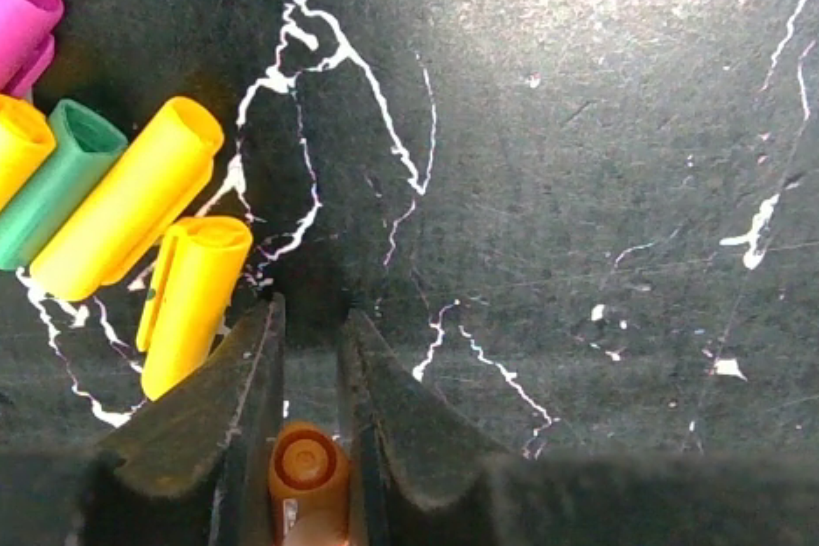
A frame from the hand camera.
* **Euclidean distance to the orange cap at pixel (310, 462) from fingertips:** 38mm
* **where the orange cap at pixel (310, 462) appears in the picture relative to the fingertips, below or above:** below
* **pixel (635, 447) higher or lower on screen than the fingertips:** lower
